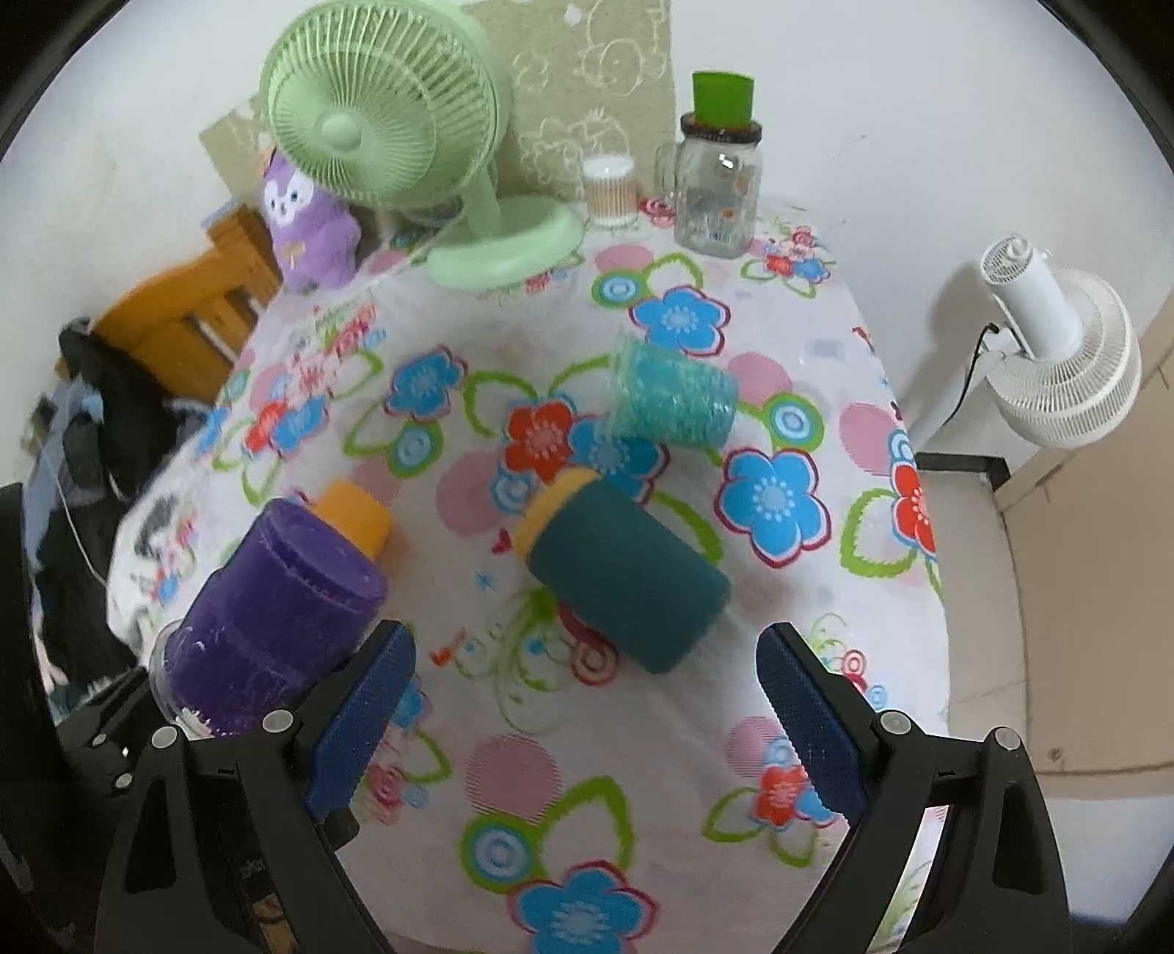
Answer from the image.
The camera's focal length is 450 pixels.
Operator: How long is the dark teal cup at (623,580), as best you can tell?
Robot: 110 mm
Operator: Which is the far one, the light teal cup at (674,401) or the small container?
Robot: the small container
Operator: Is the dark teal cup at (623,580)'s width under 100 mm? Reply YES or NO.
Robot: YES
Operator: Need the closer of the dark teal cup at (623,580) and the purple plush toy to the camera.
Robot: the dark teal cup
